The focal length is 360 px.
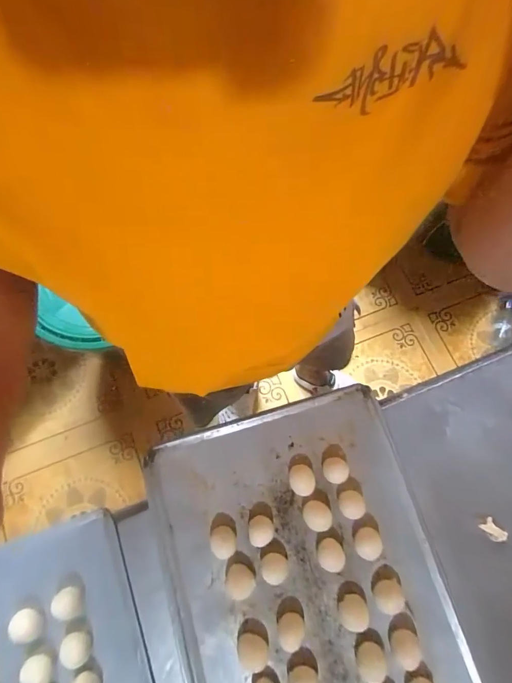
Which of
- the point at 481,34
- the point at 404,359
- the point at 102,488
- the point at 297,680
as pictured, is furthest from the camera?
the point at 404,359

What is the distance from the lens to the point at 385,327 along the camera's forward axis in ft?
5.04

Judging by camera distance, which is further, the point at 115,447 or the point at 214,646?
the point at 115,447

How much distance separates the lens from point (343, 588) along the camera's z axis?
0.45m

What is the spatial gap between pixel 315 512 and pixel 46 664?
395 mm

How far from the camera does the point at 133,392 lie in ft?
4.63

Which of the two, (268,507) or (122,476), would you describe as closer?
(268,507)

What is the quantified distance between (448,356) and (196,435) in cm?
127.8

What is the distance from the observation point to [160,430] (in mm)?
1383

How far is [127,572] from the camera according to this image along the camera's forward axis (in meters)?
0.49

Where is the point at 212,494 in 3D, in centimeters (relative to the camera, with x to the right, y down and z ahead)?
(-6.1, 21.5, 49.2)

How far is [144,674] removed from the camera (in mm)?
465

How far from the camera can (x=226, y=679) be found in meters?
0.43

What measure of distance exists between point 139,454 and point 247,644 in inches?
40.21

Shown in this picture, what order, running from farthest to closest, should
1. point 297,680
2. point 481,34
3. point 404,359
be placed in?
point 404,359
point 297,680
point 481,34

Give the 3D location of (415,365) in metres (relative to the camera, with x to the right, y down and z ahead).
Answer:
(0.653, 0.103, 1.452)

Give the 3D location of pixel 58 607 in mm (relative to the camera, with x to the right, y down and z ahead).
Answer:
(-259, 350, 460)

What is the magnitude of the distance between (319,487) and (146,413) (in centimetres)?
106.0

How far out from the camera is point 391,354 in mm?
1479

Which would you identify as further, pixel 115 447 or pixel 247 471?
pixel 115 447

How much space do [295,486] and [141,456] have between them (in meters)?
1.04

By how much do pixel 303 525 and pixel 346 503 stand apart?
66 millimetres

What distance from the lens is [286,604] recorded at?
1.483 feet
